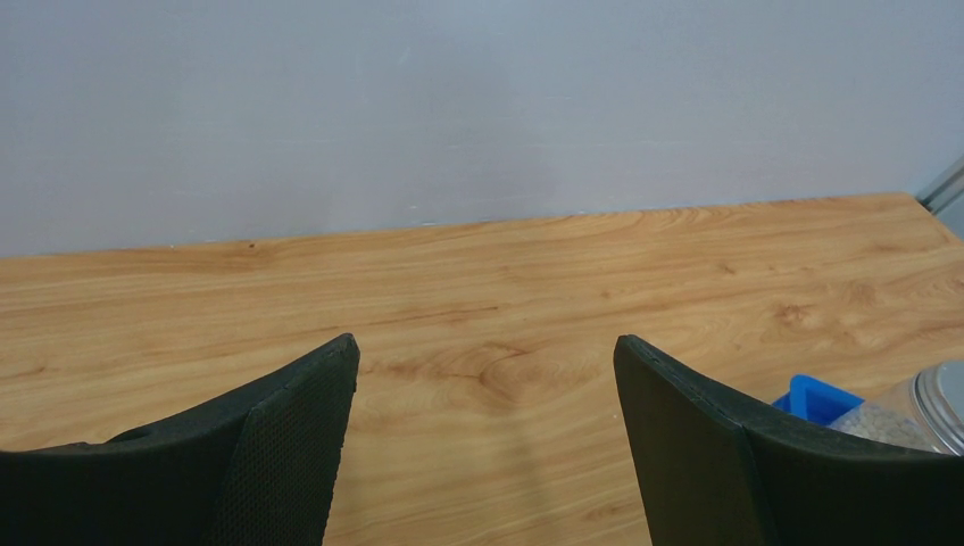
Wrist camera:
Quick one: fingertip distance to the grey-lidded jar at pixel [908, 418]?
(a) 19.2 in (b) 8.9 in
b

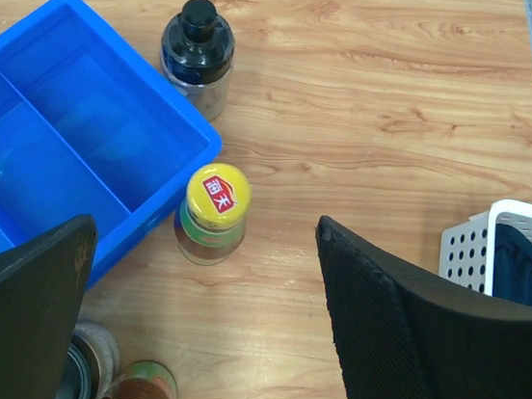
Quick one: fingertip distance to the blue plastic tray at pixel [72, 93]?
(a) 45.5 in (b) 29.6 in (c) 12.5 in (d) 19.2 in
c

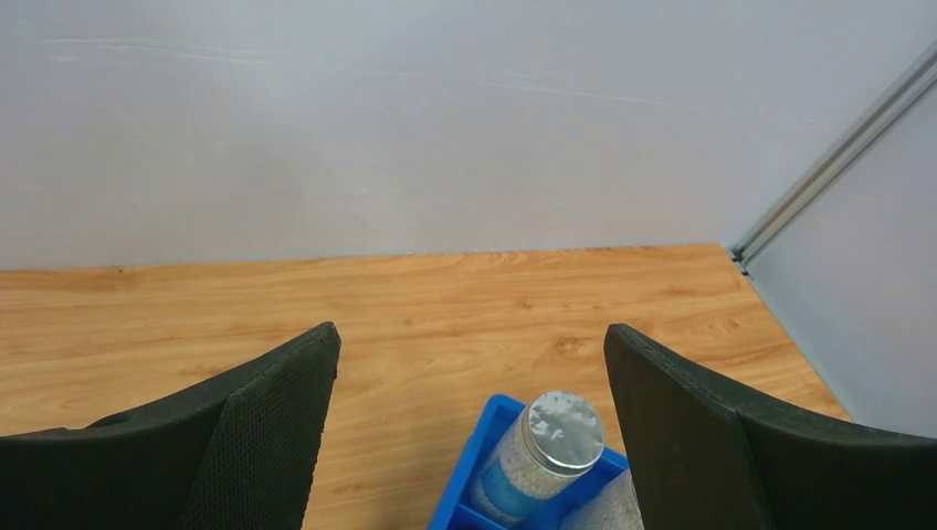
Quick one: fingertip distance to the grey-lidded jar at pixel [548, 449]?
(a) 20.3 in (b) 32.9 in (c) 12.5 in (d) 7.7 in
d

